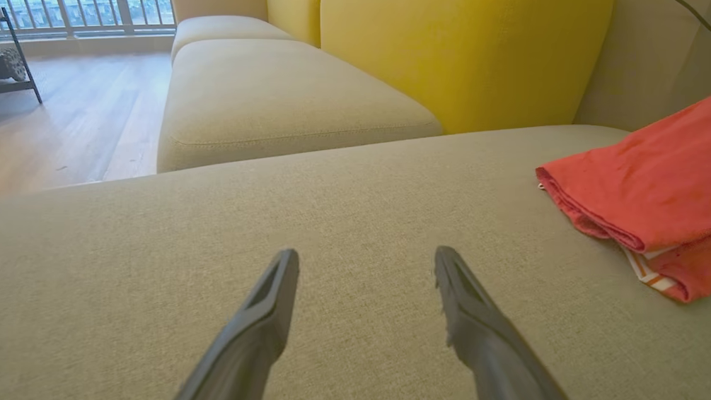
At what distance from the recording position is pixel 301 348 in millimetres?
194

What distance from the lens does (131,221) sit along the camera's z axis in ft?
0.98

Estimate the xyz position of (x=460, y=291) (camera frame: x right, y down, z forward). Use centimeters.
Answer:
(2.6, 2.2, 8.3)

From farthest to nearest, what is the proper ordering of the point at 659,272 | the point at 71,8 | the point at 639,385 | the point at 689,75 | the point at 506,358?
the point at 71,8 → the point at 689,75 → the point at 659,272 → the point at 639,385 → the point at 506,358

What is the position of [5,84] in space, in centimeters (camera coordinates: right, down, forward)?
(-187.0, -62.2, 184.5)

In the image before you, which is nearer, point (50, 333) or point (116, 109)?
point (50, 333)

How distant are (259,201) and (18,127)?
1.85 m

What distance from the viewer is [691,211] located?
24.9 cm

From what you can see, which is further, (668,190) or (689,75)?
(689,75)

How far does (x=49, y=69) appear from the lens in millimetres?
2473

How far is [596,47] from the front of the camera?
71.2 cm

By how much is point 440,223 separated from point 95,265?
0.27 m

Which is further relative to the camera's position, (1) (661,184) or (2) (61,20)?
(2) (61,20)

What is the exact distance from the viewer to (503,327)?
2.79 inches

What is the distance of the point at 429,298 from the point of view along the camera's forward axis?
227mm

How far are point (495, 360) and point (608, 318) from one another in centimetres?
22.2

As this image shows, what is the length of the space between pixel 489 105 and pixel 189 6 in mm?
2484

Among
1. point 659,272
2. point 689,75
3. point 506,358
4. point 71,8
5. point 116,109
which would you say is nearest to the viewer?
point 506,358

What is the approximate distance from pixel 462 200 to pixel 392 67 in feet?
2.45

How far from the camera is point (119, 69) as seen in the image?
8.280ft

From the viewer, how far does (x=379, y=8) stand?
40.36 inches

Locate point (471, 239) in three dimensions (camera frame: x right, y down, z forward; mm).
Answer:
(96, 32, 282)

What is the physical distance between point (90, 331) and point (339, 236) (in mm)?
173
